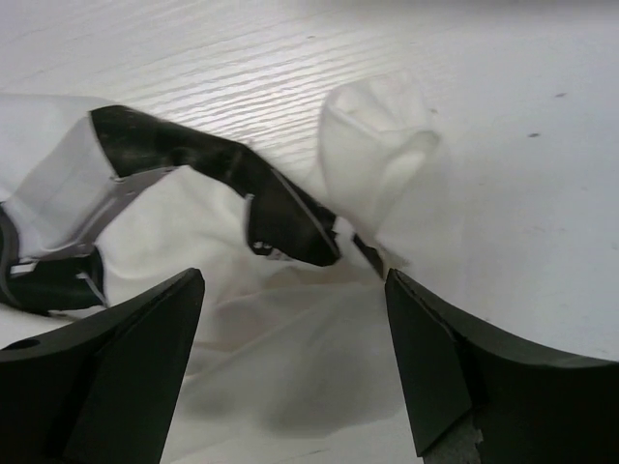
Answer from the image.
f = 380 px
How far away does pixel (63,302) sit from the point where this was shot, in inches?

6.4 inches

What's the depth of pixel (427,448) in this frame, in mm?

101 millimeters

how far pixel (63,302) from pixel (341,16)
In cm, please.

18.1 centimeters

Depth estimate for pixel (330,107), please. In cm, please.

18.4 centimeters

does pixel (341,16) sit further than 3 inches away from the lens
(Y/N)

Y

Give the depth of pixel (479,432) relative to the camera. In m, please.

0.071 meters

